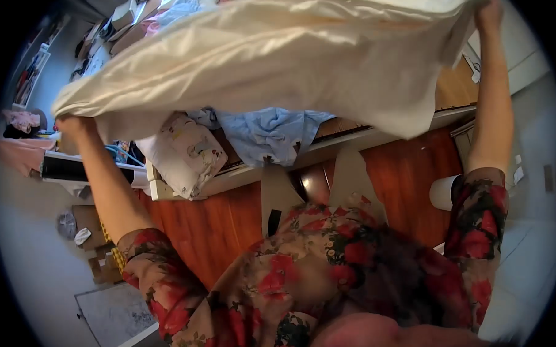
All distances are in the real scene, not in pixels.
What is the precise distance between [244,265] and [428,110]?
689 millimetres

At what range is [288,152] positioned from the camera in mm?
708

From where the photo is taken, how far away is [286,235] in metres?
0.362

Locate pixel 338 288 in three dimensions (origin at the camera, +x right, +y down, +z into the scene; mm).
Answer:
(84, 161, 219)

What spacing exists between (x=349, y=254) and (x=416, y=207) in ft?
3.116

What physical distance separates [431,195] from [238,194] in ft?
4.212

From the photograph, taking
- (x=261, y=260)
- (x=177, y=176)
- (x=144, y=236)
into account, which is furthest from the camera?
(x=177, y=176)

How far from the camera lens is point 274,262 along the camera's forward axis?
29.8cm

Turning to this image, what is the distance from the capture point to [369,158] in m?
1.048

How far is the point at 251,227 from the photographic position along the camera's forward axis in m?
1.239

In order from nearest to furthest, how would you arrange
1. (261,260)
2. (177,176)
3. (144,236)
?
(144,236) < (261,260) < (177,176)

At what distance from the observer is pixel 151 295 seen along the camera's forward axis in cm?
16.9

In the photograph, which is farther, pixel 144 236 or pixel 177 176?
pixel 177 176

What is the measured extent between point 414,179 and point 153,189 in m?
1.435

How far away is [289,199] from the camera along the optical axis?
1.989 feet

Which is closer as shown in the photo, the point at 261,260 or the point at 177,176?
the point at 261,260

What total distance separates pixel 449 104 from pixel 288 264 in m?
1.025

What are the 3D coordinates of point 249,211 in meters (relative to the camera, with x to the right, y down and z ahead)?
(-0.198, 0.267, 1.295)

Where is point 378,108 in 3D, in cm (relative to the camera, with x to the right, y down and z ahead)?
(30.5, -20.5, 49.7)

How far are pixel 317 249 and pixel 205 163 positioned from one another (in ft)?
1.613

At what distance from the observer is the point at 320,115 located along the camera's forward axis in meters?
0.698

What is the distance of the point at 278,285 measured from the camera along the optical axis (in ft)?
0.832
